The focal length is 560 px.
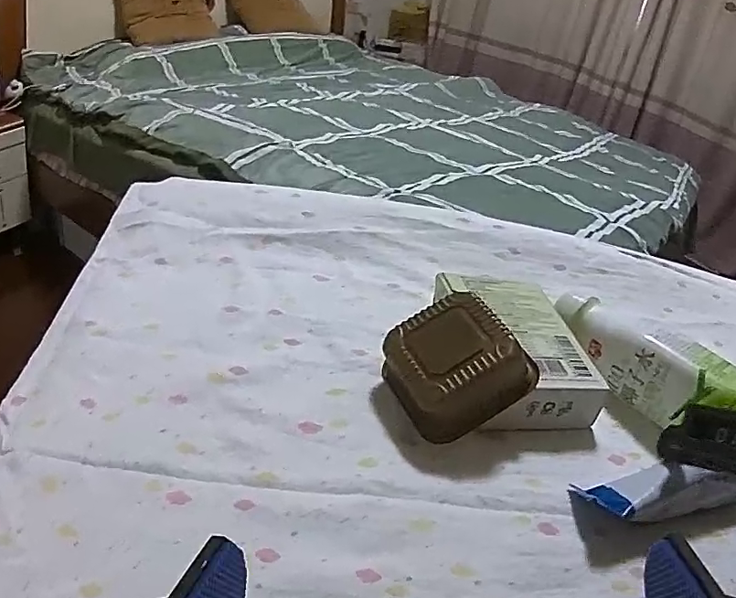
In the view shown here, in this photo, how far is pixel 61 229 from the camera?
5.369 feet

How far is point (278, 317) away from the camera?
34.9 centimetres

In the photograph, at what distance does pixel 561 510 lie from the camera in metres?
0.247

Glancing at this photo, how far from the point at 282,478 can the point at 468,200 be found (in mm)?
916

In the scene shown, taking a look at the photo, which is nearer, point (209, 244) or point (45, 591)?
point (45, 591)

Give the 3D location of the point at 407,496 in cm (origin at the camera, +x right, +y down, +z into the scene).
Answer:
(1.7, 8.9, 24.4)

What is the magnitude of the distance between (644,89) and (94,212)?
272.9 centimetres

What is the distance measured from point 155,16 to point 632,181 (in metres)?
1.871

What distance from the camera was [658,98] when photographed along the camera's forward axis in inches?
105.14

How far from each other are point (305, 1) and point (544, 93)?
1435 mm

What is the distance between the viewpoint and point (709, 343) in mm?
423

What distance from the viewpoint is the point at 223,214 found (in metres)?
0.437

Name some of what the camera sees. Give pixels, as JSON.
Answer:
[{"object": "white box", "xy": [545, 355]}]

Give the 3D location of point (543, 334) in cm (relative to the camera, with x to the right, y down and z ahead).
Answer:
(10.5, 2.0, 32.7)

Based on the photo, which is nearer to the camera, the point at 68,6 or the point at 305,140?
the point at 305,140

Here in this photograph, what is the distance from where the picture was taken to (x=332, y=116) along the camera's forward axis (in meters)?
1.536

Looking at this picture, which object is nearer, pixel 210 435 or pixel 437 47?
pixel 210 435

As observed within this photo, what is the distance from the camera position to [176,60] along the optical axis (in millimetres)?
1829
